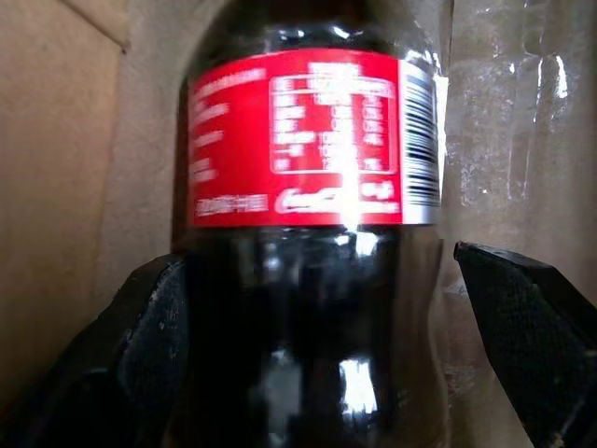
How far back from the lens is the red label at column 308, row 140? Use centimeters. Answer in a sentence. It's about 7.2 centimetres away.
